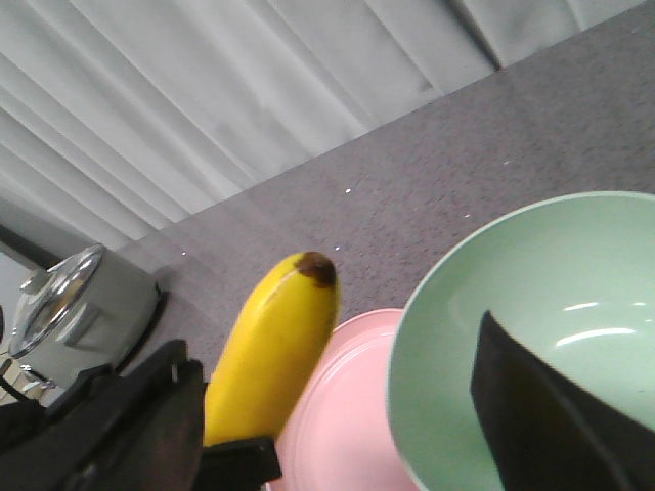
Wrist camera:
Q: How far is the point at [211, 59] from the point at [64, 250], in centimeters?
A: My estimate is 107.3 cm.
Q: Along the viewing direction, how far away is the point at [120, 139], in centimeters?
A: Maybe 104.4 cm.
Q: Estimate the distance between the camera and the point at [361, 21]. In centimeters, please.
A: About 67.4 cm.
